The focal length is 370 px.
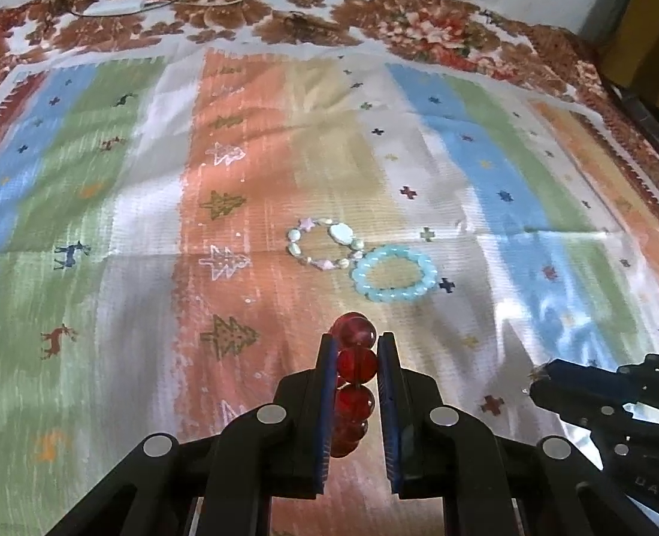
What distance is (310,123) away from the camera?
430 millimetres

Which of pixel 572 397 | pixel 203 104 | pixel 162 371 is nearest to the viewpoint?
pixel 572 397

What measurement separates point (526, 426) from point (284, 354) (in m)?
0.201

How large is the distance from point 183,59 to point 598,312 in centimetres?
67.4

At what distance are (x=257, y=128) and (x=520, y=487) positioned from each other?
0.424m

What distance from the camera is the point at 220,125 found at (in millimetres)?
398

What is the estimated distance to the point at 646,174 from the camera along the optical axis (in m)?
0.622

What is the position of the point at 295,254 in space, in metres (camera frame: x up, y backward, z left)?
(0.011, -0.313, 0.029)

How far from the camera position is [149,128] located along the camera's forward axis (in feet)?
1.232

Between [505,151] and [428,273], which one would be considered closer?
[428,273]

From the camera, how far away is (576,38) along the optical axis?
0.811 meters

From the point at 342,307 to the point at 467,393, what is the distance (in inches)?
4.82

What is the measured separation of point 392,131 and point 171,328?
356 mm

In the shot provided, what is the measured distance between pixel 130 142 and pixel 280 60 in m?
0.286

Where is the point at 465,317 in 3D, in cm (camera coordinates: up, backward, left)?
(-4.4, -30.5, -11.8)

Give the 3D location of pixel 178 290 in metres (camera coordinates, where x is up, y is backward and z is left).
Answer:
(-0.018, -0.272, 0.119)

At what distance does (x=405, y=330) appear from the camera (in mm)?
290

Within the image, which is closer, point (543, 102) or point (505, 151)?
point (505, 151)

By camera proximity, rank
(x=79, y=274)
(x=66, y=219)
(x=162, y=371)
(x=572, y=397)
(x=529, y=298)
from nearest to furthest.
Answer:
(x=572, y=397) → (x=162, y=371) → (x=79, y=274) → (x=66, y=219) → (x=529, y=298)

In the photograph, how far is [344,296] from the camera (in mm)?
298

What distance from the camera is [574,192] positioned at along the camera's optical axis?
1.571 ft

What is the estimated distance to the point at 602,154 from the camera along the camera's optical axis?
61.7 centimetres
